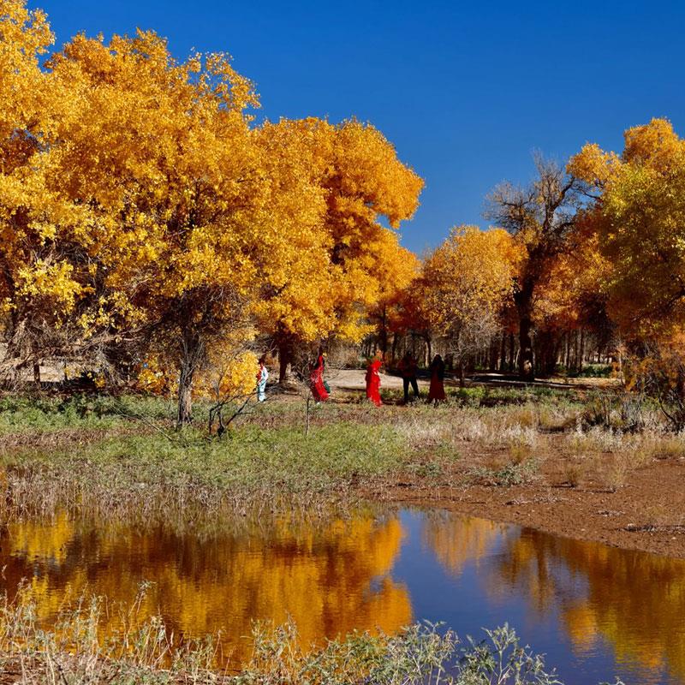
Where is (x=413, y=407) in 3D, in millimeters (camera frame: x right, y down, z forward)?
(2348, 2149, 29516)

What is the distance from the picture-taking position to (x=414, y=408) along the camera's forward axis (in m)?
29.0

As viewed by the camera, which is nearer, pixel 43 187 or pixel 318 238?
pixel 43 187

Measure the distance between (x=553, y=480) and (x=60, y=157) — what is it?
553 inches

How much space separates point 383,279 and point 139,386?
1550 cm

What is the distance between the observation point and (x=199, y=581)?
10078 millimetres

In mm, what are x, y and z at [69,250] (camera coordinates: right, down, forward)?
(-7395, -2496, 24078)

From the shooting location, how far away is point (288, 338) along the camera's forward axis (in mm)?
38062

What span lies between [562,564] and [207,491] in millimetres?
5812

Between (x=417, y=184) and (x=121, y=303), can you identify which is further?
(x=417, y=184)

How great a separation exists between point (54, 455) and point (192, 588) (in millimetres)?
7926

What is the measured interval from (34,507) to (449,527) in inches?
246

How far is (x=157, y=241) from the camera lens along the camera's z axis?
852 inches

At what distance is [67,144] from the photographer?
2164 cm

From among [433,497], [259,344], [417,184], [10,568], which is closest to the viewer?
[10,568]

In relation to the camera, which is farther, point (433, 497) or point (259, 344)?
point (259, 344)

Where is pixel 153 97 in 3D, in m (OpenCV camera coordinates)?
(-4.91, -6.38, 23.11)

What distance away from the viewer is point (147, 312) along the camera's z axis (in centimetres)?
2547

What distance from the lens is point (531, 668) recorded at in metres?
6.62

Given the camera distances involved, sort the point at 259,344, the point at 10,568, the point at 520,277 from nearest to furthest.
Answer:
the point at 10,568, the point at 259,344, the point at 520,277

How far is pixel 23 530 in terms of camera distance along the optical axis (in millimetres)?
12203

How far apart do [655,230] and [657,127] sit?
16270mm

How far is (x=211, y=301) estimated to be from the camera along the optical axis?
24766 millimetres
